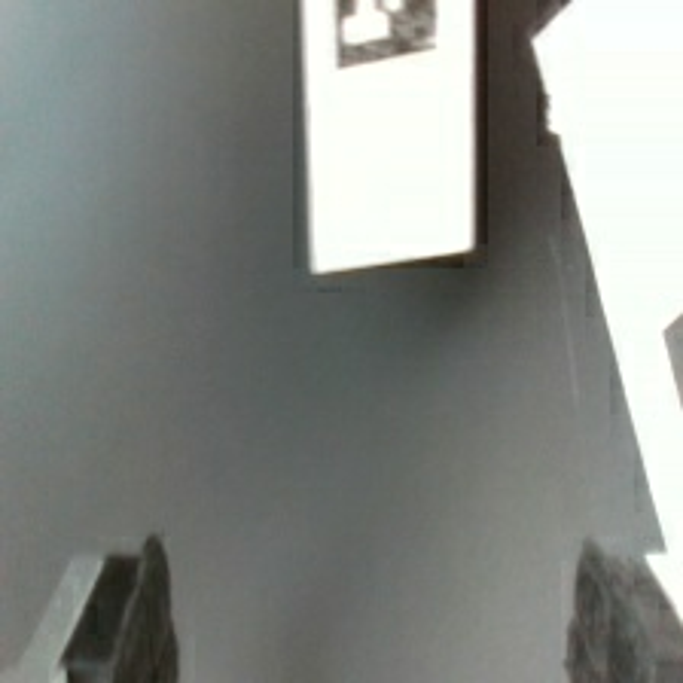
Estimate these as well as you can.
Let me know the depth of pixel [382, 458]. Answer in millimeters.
Looks like 136 millimeters.

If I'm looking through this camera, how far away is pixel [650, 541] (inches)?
5.3 inches.

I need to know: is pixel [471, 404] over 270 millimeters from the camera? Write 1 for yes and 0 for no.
0

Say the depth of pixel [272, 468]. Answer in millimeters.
That's 137 millimeters.

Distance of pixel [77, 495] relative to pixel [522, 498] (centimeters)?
Looks like 12.8 centimeters.

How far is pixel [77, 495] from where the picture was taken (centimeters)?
Maybe 14.1 centimeters.

